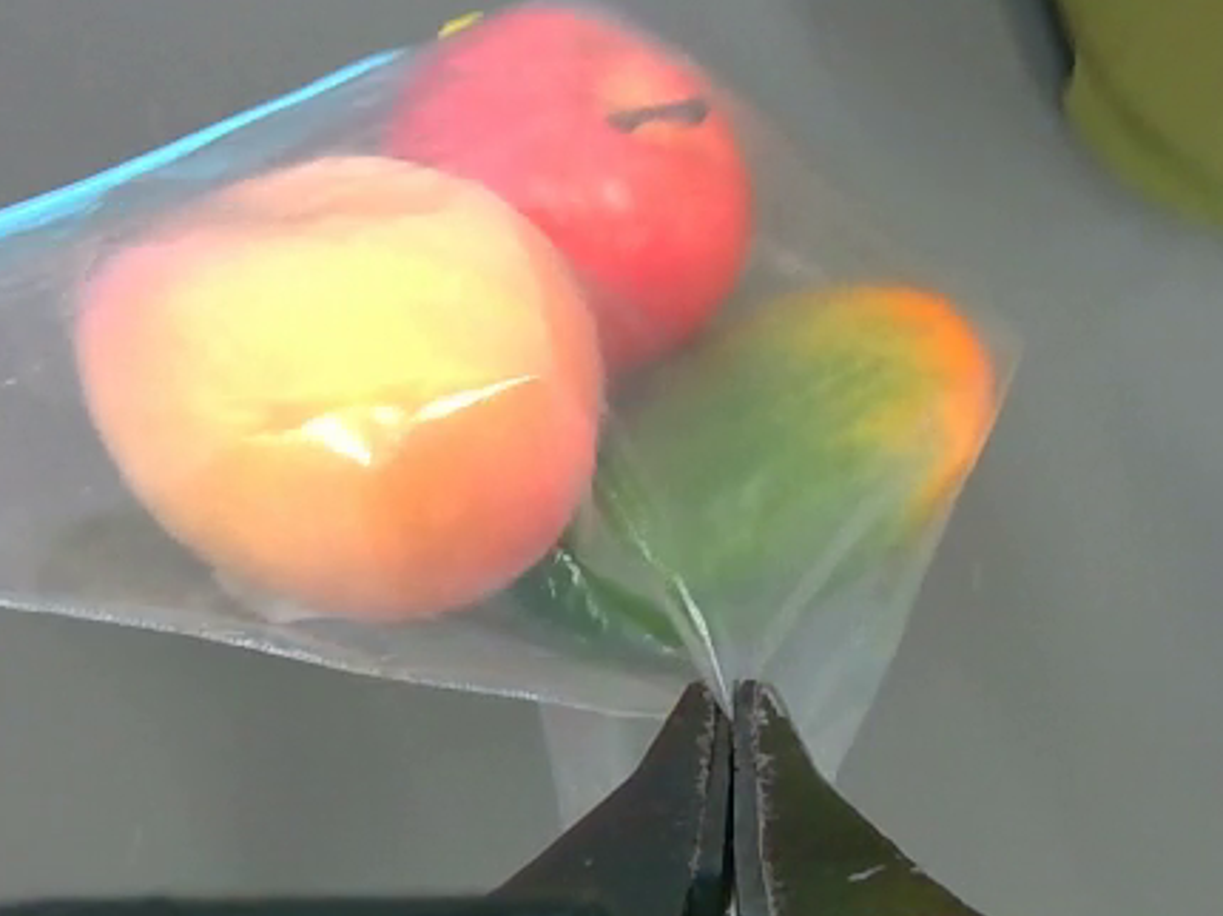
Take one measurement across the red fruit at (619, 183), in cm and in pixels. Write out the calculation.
Real span ≈ 7.9 cm
Edge pixels: (461, 30), (730, 292)
Apparent span = √((730 - 461)² + (292 - 30)²) = 376 px
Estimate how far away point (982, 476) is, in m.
0.30
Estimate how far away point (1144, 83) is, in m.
0.31
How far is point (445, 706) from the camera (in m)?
0.25
